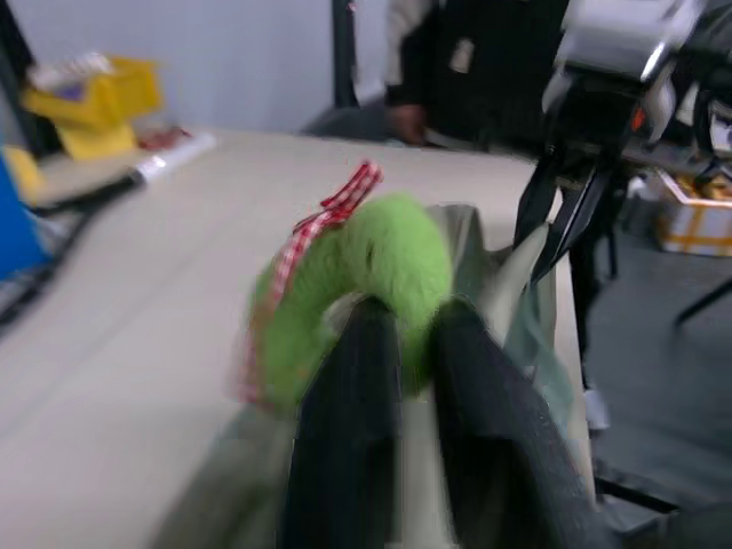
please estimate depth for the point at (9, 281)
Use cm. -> 42.4
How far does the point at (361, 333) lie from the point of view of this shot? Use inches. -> 3.0
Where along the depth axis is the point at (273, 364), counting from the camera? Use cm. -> 13.0
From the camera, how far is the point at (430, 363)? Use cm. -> 8.0
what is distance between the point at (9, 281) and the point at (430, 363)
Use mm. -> 493
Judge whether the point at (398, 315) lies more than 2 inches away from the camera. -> yes
